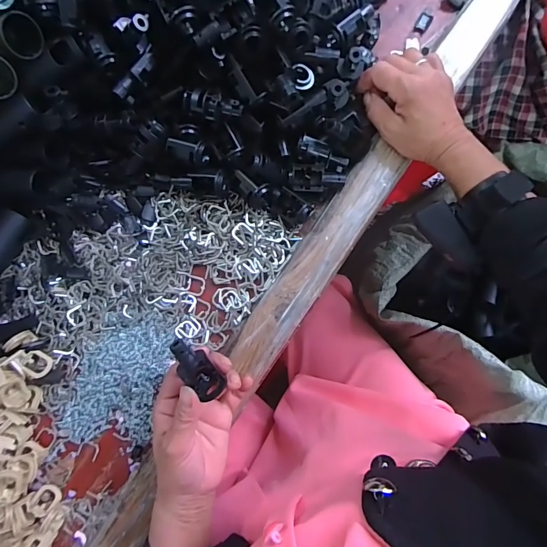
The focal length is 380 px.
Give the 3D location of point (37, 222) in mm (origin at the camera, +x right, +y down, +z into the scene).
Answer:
(-227, -49, 365)

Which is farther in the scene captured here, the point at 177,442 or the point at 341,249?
the point at 341,249

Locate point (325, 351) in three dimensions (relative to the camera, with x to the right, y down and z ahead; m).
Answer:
(0.066, 0.099, 0.482)

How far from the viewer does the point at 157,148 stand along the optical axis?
13.54 inches

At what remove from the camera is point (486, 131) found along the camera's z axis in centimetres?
51.6

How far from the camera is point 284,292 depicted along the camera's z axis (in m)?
0.365

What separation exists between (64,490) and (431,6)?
0.607 meters

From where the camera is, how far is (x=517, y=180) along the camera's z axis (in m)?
0.322

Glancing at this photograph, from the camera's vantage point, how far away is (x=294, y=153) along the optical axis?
0.366m

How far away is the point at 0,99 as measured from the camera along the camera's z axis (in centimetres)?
28.7

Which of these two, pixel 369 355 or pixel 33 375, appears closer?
pixel 33 375

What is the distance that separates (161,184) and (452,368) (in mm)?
418

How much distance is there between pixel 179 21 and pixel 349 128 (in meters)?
0.165

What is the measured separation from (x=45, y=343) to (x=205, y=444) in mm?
180

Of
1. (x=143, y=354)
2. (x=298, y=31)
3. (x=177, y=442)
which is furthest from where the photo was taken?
(x=143, y=354)

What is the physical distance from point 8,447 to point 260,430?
284 millimetres

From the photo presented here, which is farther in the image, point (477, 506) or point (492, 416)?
point (492, 416)

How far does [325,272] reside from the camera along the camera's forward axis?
0.367 meters

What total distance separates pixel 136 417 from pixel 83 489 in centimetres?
8.5

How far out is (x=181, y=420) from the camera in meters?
0.290

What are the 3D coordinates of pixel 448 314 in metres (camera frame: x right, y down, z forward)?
(0.280, 0.066, 0.609)

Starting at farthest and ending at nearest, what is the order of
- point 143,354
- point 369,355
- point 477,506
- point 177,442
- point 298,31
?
point 369,355
point 143,354
point 298,31
point 177,442
point 477,506

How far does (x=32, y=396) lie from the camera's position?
353mm
